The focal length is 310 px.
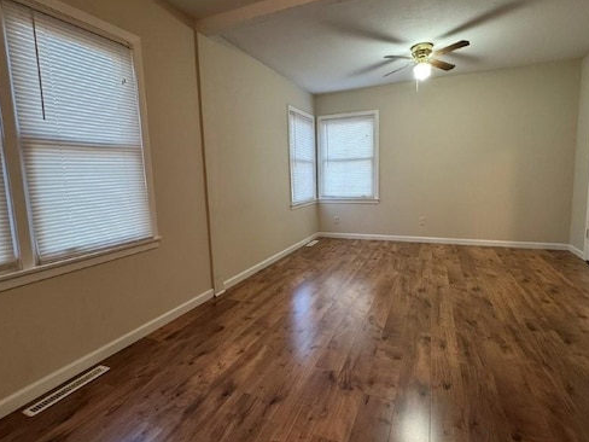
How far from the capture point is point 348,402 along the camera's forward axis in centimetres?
164

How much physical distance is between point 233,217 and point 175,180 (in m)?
0.92

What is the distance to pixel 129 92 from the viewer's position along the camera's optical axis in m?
2.21

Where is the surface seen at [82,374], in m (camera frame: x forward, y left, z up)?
(1.97, 1.30, -0.95)

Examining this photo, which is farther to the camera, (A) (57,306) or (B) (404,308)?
(B) (404,308)

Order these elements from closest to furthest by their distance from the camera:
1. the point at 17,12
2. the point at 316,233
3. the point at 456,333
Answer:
the point at 17,12, the point at 456,333, the point at 316,233

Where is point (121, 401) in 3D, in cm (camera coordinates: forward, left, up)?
(174, 94, -98)

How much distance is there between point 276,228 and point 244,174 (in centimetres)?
106

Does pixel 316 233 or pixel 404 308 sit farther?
pixel 316 233

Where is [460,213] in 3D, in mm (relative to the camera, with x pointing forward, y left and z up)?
(4735, -2607, 132)

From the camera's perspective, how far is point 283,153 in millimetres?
4394

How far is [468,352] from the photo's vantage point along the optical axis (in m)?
2.03

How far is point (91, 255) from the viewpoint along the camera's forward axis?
2.01m

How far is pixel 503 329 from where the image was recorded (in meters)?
2.28

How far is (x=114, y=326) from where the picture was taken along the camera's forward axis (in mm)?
2191

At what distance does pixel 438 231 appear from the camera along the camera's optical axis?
492cm

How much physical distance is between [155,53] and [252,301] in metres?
2.27

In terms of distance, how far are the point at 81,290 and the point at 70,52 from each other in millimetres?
1461

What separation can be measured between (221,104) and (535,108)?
167 inches

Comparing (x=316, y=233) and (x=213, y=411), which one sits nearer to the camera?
(x=213, y=411)

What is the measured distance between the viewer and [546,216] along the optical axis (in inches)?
168

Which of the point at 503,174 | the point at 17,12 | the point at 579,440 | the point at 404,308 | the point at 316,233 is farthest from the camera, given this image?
the point at 316,233

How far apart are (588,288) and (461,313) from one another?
1.52 meters
